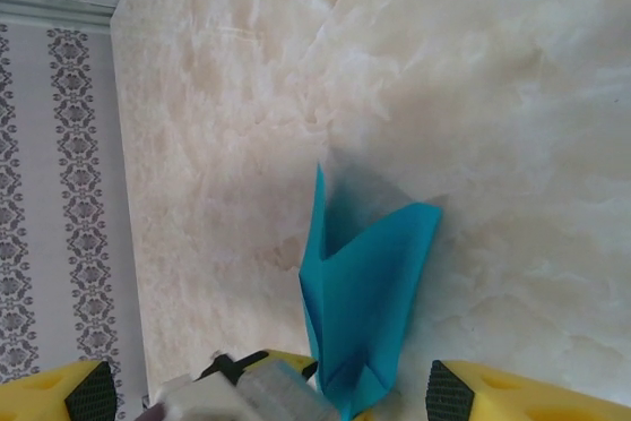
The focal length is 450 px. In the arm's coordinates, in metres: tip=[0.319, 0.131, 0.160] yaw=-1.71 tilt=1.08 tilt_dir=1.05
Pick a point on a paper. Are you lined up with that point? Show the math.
Paper: at (357, 280)
Spot straight below the gripper: (611, 282)
Offset right in the image: about -0.122 m
Offset up in the image: about -0.023 m
Image right, in the arm's axes = (cos(yaw), sin(yaw)) = (cos(-1.71), sin(-1.71)) = (-0.139, -0.990)
Image up, in the arm's axes = (-sin(yaw), cos(yaw)) = (0.990, -0.139)
Move = offset right * image right + offset up * image up = -0.122 * (-0.139, -0.990) + (-0.023) * (0.990, -0.139) = (-0.006, 0.124) m
Target = tip + move = (0.319, 0.131) + (-0.006, 0.124) = (0.313, 0.255) m
Length of the move = sqrt((-0.006)^2 + 0.124^2) = 0.124 m
Lined up (within 0.02 m)? 0.124 >= 0.02, so no
